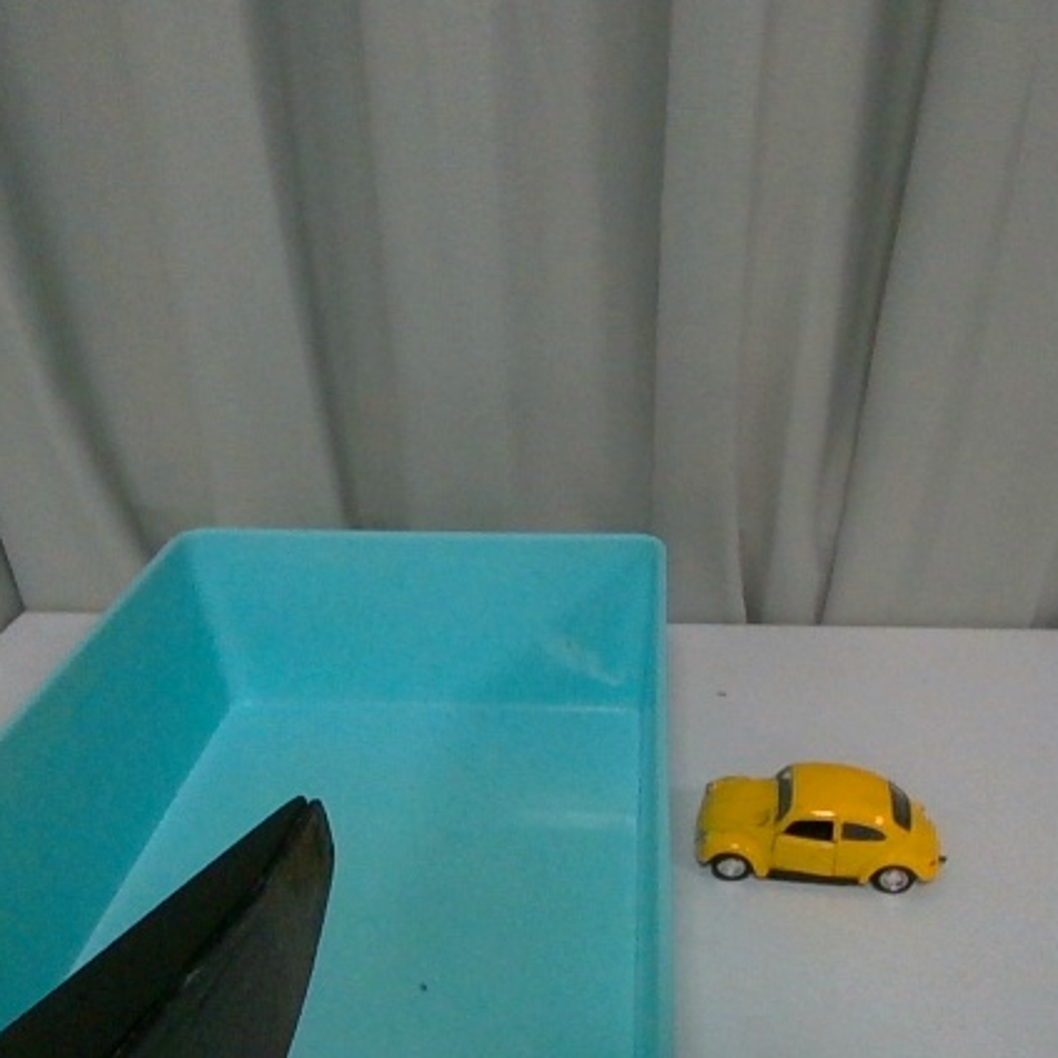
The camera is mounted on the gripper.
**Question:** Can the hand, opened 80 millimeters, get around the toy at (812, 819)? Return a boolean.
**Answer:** true

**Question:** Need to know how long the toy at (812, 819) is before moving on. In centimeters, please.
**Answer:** around 10 centimeters

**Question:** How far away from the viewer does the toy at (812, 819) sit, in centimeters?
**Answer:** around 40 centimeters

